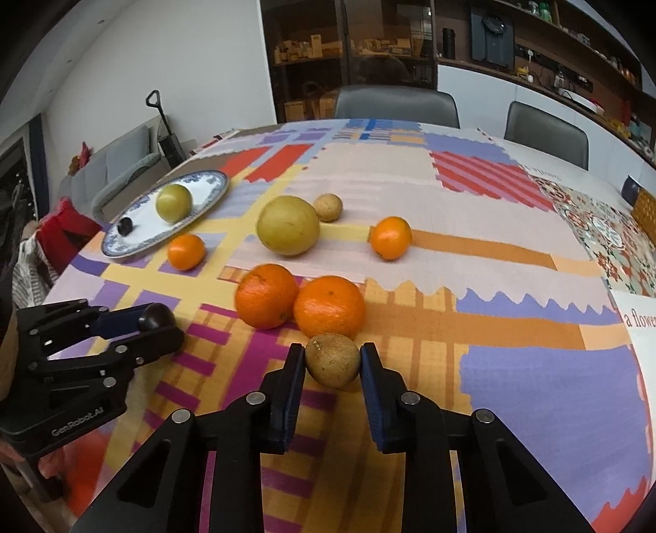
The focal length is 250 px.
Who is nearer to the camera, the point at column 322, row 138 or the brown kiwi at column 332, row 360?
It looks like the brown kiwi at column 332, row 360 is nearer.
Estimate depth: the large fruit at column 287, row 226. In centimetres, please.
Looks like 18.2 centimetres.
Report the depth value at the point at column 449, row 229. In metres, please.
0.221 metres from the camera.
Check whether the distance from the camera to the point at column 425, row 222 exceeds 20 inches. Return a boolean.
False
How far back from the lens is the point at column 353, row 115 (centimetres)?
Somewhere near 65.6 centimetres.
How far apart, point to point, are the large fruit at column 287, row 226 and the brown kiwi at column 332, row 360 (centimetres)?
Around 10.9 centimetres, point to point.
